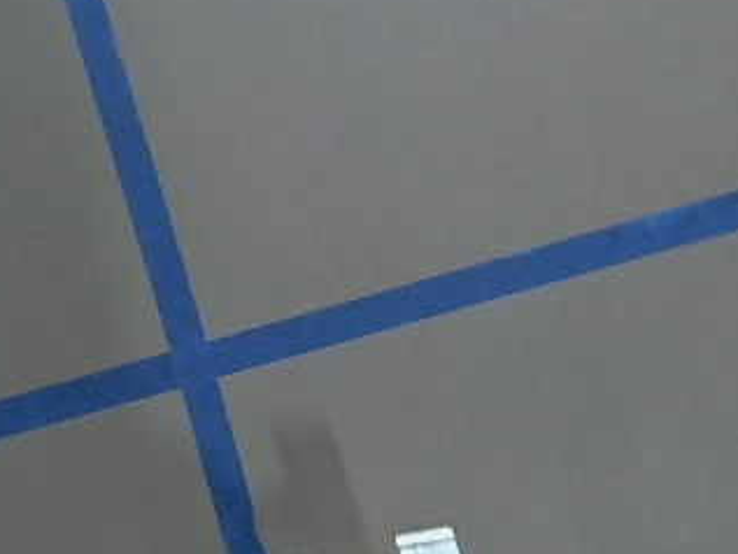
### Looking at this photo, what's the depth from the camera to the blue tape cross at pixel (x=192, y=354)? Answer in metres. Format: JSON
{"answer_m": 0.28}

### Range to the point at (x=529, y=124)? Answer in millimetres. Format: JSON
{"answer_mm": 290}

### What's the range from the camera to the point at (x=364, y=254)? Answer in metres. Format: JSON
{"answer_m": 0.28}

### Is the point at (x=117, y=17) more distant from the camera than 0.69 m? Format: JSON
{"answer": false}

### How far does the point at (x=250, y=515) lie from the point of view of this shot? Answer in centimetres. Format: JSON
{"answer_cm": 28}

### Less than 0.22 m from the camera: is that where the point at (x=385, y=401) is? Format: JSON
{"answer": false}

